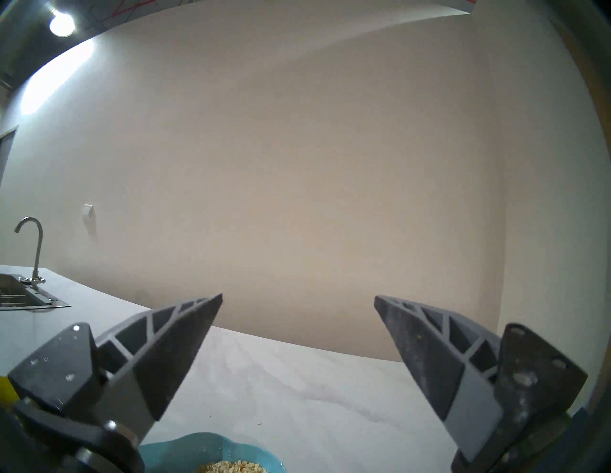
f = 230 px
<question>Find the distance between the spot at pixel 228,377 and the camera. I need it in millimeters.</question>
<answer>Roughly 525 millimeters from the viewpoint.</answer>
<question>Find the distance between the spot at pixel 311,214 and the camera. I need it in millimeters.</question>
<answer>Roughly 1023 millimeters from the viewpoint.</answer>
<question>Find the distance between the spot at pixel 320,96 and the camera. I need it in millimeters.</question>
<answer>Roughly 1073 millimeters from the viewpoint.</answer>
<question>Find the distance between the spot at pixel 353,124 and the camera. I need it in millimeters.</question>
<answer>Roughly 1037 millimeters from the viewpoint.</answer>
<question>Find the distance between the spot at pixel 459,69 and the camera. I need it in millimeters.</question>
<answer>Roughly 990 millimeters from the viewpoint.</answer>
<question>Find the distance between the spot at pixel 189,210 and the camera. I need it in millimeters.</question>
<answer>Roughly 1101 millimeters from the viewpoint.</answer>
